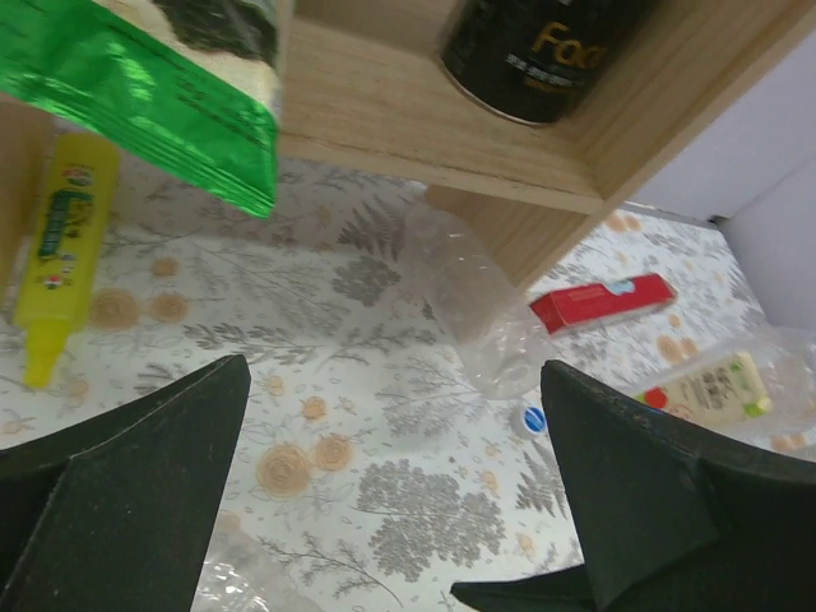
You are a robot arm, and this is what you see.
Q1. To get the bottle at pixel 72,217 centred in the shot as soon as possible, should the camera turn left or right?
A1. Left

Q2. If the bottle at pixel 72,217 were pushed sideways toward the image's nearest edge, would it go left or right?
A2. Left

